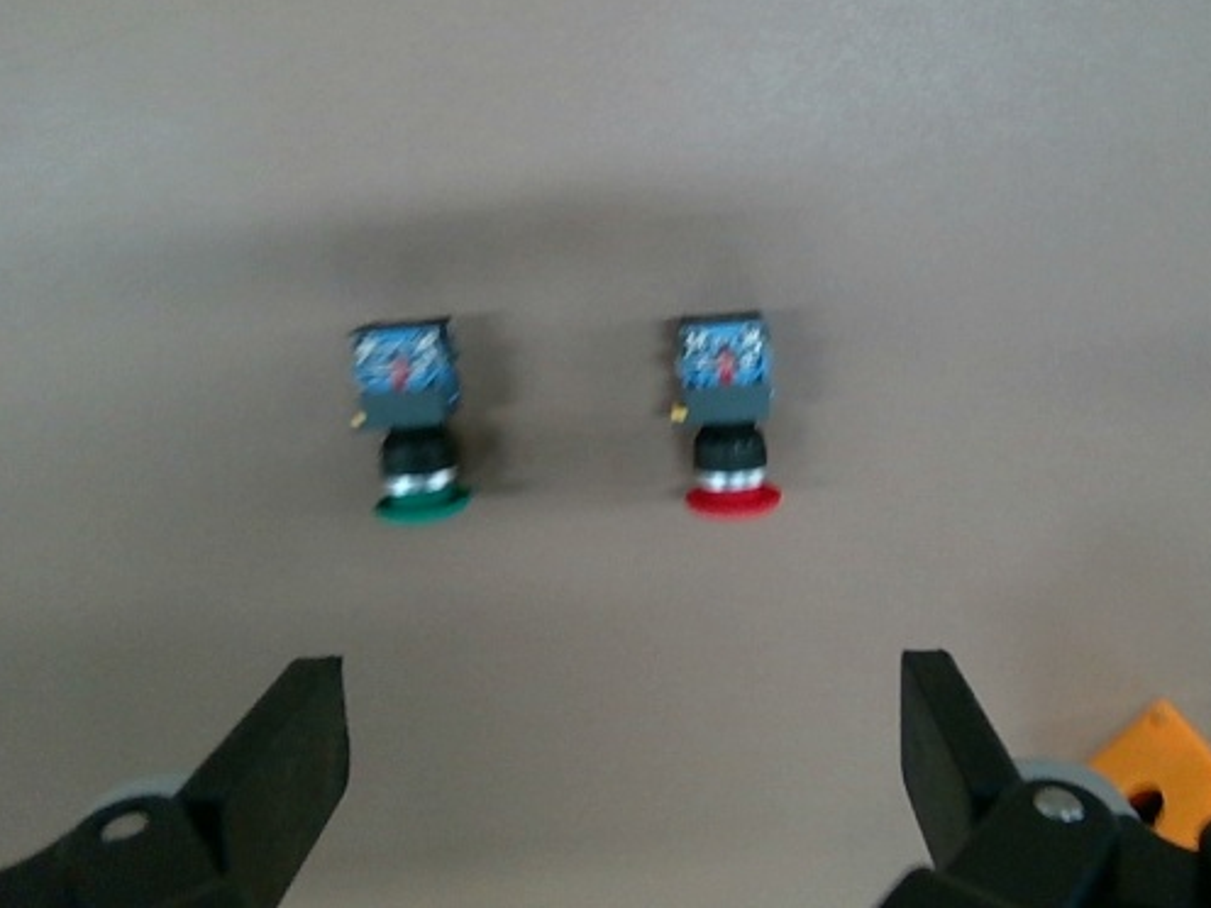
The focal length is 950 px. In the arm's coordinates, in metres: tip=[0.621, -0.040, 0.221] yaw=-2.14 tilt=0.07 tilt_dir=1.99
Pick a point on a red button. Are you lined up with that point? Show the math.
Red button: at (731, 418)
Spot straight below the gripper: (676, 375)
Offset right in the image ~ 0.022 m
Offset up in the image ~ -0.011 m
Image right, in the arm's axes = (cos(yaw), sin(yaw)) = (cos(-2.14), sin(-2.14)) = (-0.539, -0.842)
Image up, in the arm's axes = (-sin(yaw), cos(yaw)) = (0.842, -0.539)
Move = offset right * image right + offset up * image up = 0.022 * (-0.539, -0.842) + (-0.011) * (0.842, -0.539) = (-0.021, -0.013) m
Target = tip + move = (0.621, -0.040) + (-0.021, -0.013) = (0.600, -0.053) m
Distance to move = sqrt((-0.021)**2 + (-0.013)**2) = 0.025 m
Lined up (within 0.02 m)? 0.025 >= 0.02, so no
